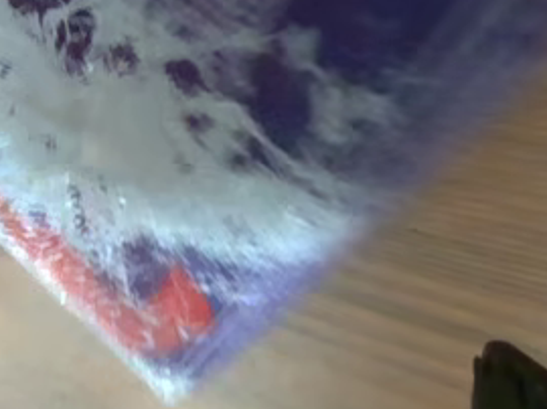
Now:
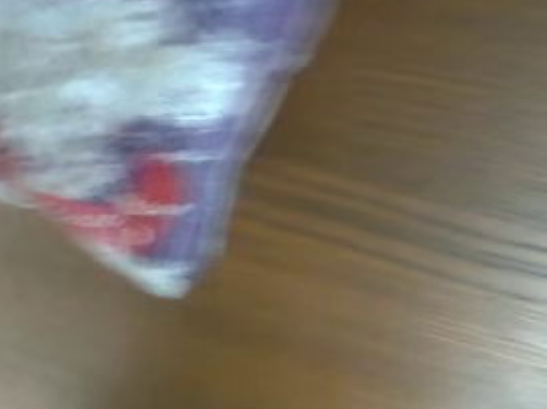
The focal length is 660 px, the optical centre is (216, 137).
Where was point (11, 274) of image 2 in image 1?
[242, 401]
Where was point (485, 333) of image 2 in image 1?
out of view
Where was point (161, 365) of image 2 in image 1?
out of view
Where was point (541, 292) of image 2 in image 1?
out of view
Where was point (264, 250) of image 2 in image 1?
out of view
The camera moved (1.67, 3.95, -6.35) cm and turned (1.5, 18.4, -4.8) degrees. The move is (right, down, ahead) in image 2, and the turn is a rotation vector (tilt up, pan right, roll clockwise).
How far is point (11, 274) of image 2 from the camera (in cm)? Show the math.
In image 1: (242, 401)
Lens distortion: small
Without the rotation = (242, 401) rotated by (-1.5, -18.4, 4.8) degrees = (-1, 426)
Shift in y = 426 - 274 = 152 px
Pixels from centre = 426 - 137 = 289 px
Depth = (focal length × move down - pixels from centre × move ahead) / shift = (660 × 3.95 - 289 × (-6.35)) / 152 = (2607 - (-1835.15)) / 152 = 4442.15 / 152 = 29.2 cm
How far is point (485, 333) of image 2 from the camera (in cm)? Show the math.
In image 1: out of view, so can't triangulate
Depth ≈ 22.5 cm
